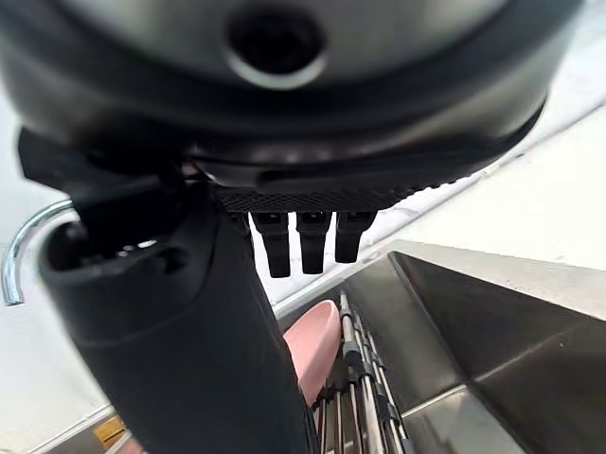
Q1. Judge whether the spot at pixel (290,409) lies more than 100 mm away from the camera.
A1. no

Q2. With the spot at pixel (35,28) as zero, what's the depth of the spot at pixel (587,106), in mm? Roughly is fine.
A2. 421

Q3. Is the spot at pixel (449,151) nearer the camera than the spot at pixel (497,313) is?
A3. yes

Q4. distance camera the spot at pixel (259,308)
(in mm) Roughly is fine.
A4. 69

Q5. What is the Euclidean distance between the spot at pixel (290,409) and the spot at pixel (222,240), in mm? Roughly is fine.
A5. 50

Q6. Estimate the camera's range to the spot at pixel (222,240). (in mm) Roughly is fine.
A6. 60

